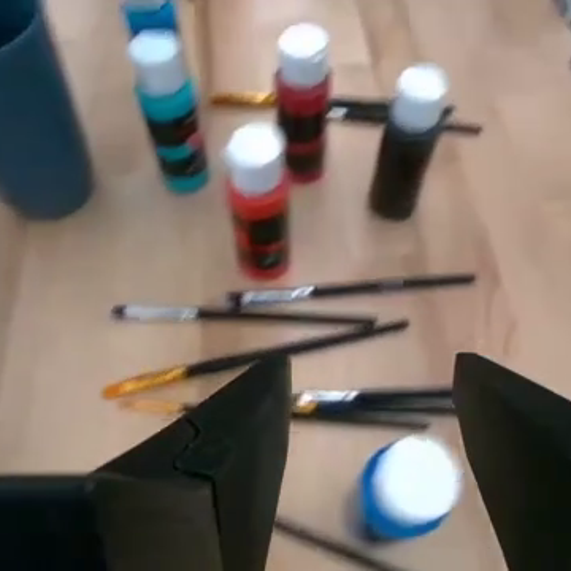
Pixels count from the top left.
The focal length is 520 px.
Question: Hooking the blue paint bottle seen at (164, 89) and towing it rightward across the picture would take it which way, away from the centre or toward the centre?
Answer: toward the centre

Question: Suppose a grasp at the current spot misses the blue paint bottle seen at (164, 89). Seen from the camera, which side of the blue paint bottle seen at (164, 89) did the empty grasp land on, right or left?
Answer: right

